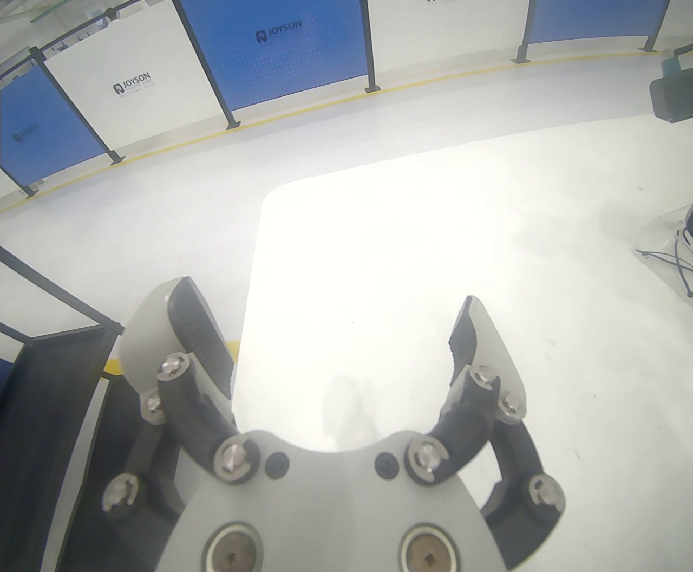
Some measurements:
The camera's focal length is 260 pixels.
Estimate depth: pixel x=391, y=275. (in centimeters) Approximately 30.4 centimeters.
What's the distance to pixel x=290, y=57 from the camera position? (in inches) Close to 92.4 inches.
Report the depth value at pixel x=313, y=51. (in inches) About 90.6 inches from the camera.
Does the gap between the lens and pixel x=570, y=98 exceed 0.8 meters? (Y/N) Y
